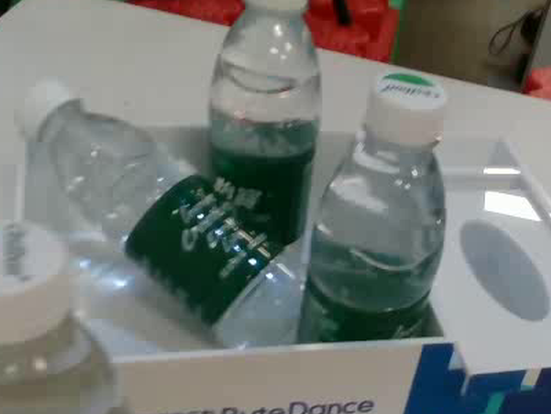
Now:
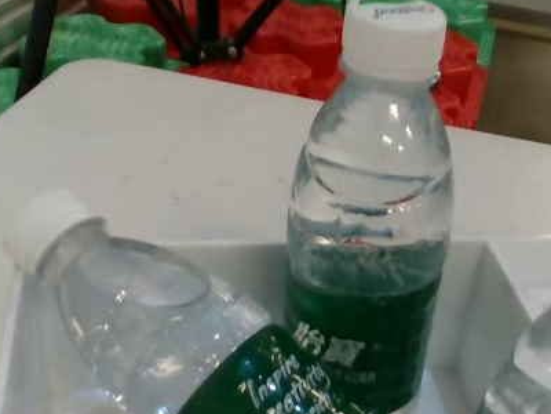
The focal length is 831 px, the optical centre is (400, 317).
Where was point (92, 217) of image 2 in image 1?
[75, 98]
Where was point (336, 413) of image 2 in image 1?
[238, 231]
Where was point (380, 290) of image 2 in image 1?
[271, 153]
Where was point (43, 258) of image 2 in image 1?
[41, 126]
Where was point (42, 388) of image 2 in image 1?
[35, 224]
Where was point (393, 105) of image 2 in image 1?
[277, 26]
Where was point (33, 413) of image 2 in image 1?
hidden
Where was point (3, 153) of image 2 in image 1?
out of view
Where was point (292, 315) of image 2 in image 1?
[213, 173]
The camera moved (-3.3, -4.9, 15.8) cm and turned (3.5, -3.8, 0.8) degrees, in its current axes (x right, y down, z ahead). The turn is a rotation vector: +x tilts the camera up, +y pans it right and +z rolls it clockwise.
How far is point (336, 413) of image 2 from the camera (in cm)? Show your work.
Same point in image 1: (238, 231)
Lens distortion: small
Without the rotation = (238, 231) rotated by (-3.5, 3.8, -0.8) degrees = (294, 285)
Shift in y = 285 - 413 = -128 px
Pixels from centre = 285 - 317 = -32 px
Depth = (focal length × move down - pixels from centre × move ahead) / shift = (831 × (-4.9) - (-32) × 15.8) / (-128) = (-4071.9 - (-505.6)) / (-128) = -3566.3 / (-128) = 27.9 cm
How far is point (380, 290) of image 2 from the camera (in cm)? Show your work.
Same point in image 1: (271, 153)
Lens distortion: small
Without the rotation = (271, 153) rotated by (-3.5, 3.8, -0.8) degrees = (326, 208)
Shift in y = 208 - 290 = -82 px
Pixels from centre = 208 - 317 = -109 px
Depth = (focal length × move down - pixels from centre × move ahead) / shift = (831 × (-4.9) - (-109) × 15.8) / (-82) = (-4071.9 - (-1722.2)) / (-82) = -2349.7 / (-82) = 28.7 cm
